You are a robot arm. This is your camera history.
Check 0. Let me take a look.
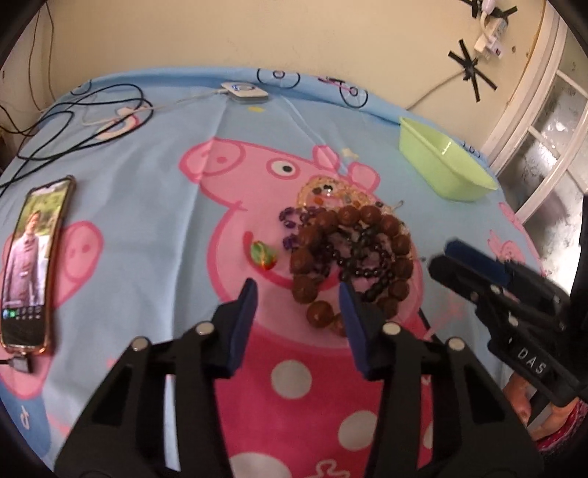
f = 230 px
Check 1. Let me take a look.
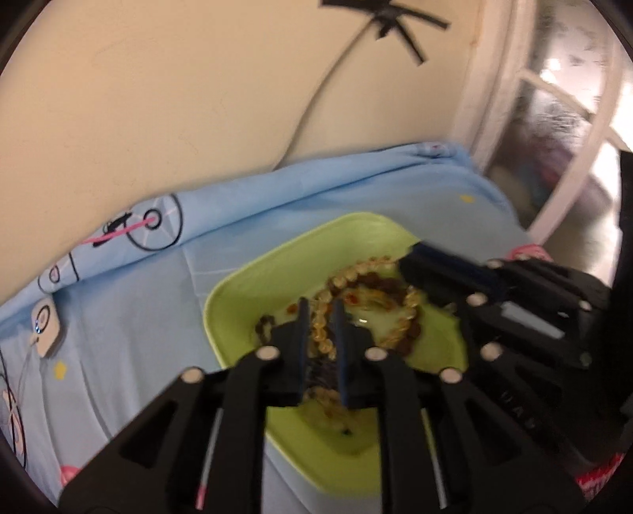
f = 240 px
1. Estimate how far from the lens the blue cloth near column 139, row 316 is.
I'd say 18.0 cm.
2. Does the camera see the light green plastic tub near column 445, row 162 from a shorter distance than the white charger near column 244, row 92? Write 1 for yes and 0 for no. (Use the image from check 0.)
1
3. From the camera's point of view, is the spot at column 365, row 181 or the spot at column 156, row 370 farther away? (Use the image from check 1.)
The farther one is the spot at column 365, row 181.
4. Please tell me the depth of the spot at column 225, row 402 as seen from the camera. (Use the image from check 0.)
Close to 9.0 cm.
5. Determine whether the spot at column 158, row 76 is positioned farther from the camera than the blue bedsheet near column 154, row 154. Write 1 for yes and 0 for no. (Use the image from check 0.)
1
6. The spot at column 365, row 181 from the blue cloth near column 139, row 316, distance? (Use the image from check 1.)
Around 31.6 cm, point to point.
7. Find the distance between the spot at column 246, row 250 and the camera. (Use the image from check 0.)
About 15.1 cm.
